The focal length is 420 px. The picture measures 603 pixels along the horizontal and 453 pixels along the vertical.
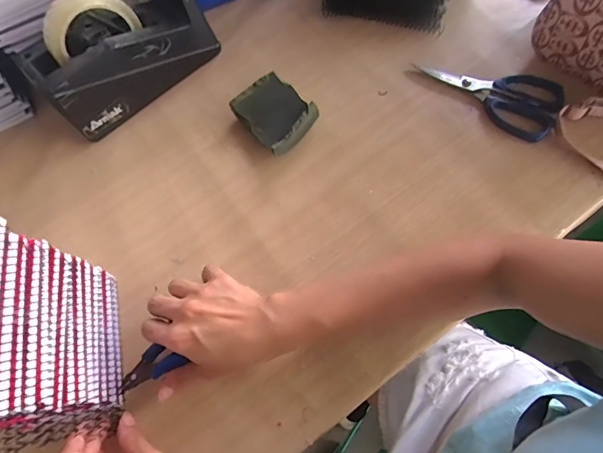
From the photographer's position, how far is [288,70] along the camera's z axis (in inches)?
22.13

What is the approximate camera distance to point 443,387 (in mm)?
522

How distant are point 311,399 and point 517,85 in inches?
17.27

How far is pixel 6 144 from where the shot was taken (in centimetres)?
58.3

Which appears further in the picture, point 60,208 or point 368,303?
point 60,208

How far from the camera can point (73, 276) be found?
0.405 meters

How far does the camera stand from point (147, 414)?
1.341 ft

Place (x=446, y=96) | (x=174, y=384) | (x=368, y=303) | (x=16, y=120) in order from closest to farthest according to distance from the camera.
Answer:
1. (x=368, y=303)
2. (x=174, y=384)
3. (x=446, y=96)
4. (x=16, y=120)

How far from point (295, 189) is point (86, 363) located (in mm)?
274

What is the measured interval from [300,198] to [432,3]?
317mm

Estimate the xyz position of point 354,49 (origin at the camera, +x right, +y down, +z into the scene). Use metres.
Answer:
(0.072, -0.235, 0.558)

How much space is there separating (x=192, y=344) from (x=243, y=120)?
28.3 centimetres

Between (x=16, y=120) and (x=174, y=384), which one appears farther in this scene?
(x=16, y=120)

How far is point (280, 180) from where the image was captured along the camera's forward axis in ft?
1.667

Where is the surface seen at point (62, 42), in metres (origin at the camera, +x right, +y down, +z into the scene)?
(-0.259, -0.200, 0.482)

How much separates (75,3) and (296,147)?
0.907 ft

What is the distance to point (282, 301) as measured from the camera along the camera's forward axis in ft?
1.243

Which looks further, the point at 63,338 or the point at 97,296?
the point at 97,296

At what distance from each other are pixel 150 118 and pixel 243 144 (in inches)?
5.21

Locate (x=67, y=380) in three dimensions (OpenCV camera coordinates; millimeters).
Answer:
(-194, 128, 364)

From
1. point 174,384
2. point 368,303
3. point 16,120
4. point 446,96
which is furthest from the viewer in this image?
point 16,120

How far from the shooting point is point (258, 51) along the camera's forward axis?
0.579 meters

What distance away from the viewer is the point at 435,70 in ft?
1.742
